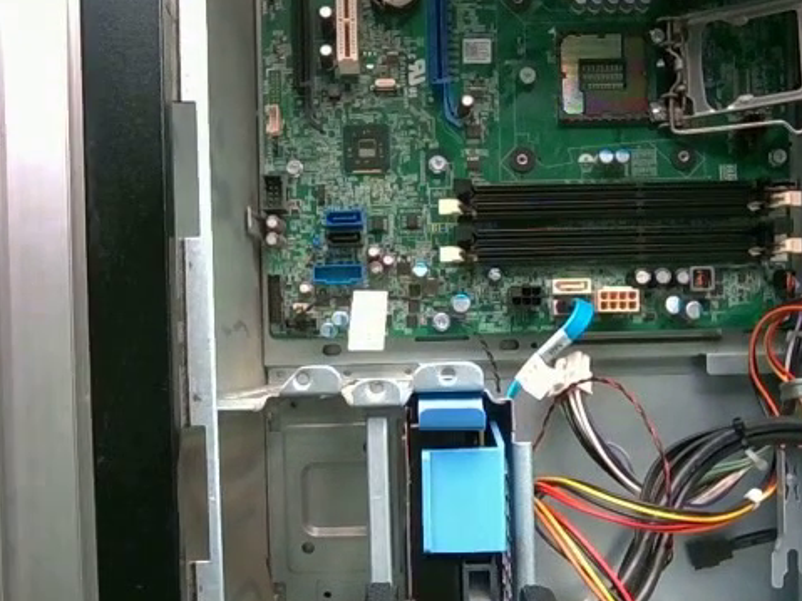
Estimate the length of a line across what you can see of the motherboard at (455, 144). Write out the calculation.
Real size ≈ 24.4 cm
Opposite edges: (263, 144), (787, 144)
Apparent size = 787 − 263 = 524 px
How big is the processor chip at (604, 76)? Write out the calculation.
Real size ≈ 4.2 cm
Opposite edges: (604, 34), (604, 123)
Apparent size = 123 − 34 = 89 px
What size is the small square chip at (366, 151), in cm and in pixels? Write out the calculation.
Real size ≈ 2.3 cm
Opposite edges: (366, 124), (366, 173)
Apparent size = 173 − 124 = 49 px
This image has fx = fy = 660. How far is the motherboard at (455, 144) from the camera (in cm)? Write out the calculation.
Distance = focal length × real size / apparent size = 660 × 24.4 / 524 = 30.7 cm
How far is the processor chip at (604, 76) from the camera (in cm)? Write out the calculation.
Distance = focal length × real size / apparent size = 660 × 4.2 / 89 = 31.1 cm
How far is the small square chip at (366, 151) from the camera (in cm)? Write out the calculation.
Distance = focal length × real size / apparent size = 660 × 2.3 / 49 = 31.0 cm
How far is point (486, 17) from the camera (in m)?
0.31
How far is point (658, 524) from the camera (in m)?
0.25
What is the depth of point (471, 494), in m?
0.17
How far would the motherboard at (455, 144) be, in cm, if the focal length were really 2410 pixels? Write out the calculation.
Distance = focal length × real size / apparent size = 2410 × 24.4 / 524 = 112.2 cm
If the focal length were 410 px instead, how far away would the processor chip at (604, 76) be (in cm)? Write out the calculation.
Distance = focal length × real size / apparent size = 410 × 4.2 / 89 = 19.3 cm
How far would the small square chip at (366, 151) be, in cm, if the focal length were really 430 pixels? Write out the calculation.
Distance = focal length × real size / apparent size = 430 × 2.3 / 49 = 20.2 cm
